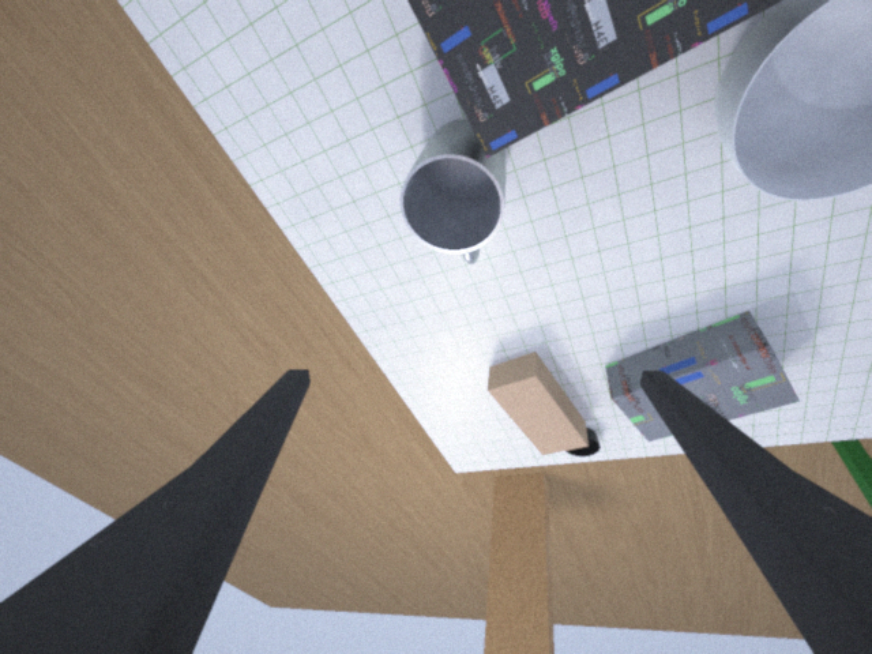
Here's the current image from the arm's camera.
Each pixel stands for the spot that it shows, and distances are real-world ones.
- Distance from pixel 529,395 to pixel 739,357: 22.1 cm
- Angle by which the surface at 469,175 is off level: 0°
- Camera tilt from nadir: 43°
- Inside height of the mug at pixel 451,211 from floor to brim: 8.8 cm
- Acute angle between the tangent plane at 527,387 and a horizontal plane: 0°
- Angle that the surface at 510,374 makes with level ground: 90°
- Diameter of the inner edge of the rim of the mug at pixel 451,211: 7.5 cm
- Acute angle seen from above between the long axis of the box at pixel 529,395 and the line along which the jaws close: 55°
